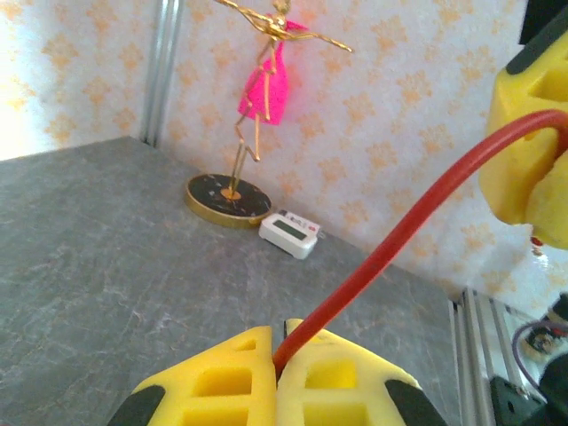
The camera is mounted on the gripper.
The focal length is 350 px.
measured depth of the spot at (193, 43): 27 in
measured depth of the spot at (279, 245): 22 in
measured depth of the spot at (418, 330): 19 in
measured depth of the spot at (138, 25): 25 in
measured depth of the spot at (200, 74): 28 in
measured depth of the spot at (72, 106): 23 in
